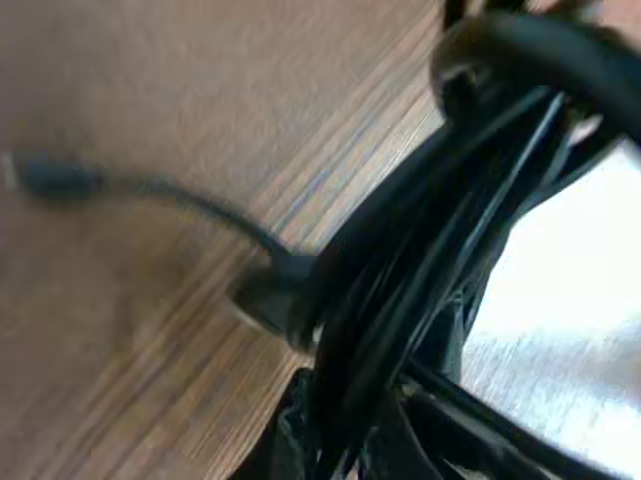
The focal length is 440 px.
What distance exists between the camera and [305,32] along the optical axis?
22.1 centimetres

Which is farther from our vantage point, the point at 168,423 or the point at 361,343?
the point at 168,423

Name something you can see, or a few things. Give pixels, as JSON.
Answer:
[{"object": "cables", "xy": [456, 267]}]

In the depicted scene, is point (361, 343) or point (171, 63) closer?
point (361, 343)

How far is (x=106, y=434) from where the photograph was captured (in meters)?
0.161

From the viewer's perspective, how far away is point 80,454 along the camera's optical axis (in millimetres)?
157

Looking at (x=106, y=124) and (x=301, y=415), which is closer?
(x=301, y=415)

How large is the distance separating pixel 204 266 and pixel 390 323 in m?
0.110

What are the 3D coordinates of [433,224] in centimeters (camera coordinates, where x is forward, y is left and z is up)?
(9.3, -2.5, 0.3)

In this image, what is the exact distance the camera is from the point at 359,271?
0.318ft

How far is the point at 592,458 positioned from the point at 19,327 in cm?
27.8

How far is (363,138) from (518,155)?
0.445 feet

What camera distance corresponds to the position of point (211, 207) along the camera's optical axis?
18.9cm

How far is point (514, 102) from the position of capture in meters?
0.085

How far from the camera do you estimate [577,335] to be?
0.784ft

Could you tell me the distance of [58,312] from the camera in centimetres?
16.4

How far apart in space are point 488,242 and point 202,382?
0.128 meters

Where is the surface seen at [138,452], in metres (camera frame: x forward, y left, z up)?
(0.163, 0.067, -0.078)
